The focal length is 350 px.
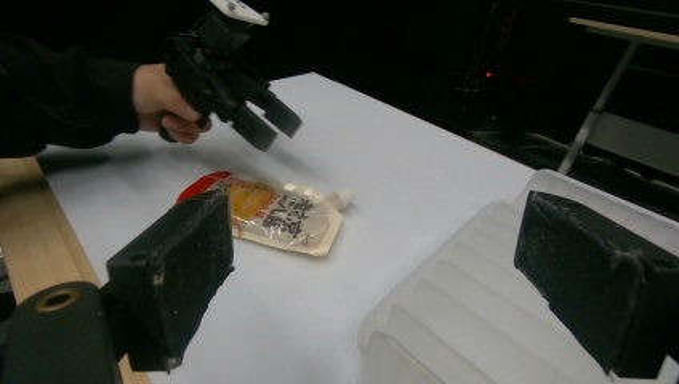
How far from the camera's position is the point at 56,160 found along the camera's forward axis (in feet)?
1.331

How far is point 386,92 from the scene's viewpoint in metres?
1.766

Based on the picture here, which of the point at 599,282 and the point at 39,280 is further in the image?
the point at 39,280

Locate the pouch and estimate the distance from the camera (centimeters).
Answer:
[281,212], 33.9 centimeters

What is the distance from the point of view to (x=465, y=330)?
0.220 m

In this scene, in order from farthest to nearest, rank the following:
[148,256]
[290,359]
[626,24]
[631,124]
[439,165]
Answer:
[631,124] > [626,24] > [439,165] > [290,359] > [148,256]

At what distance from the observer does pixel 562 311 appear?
8.0cm

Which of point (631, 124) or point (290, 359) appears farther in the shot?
point (631, 124)

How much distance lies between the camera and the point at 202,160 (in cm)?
43.2

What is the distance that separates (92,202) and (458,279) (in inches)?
14.06

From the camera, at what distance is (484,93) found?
6.678ft

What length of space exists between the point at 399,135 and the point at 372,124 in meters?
0.051

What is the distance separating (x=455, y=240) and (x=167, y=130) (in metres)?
0.312

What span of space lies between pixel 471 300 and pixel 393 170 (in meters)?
0.242

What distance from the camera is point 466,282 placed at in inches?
9.60

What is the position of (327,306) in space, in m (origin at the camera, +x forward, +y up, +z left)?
(0.277, -0.092, 0.009)

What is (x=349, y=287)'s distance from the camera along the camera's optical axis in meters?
0.295

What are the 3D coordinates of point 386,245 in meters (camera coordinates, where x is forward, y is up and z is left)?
(0.339, -0.053, -0.046)
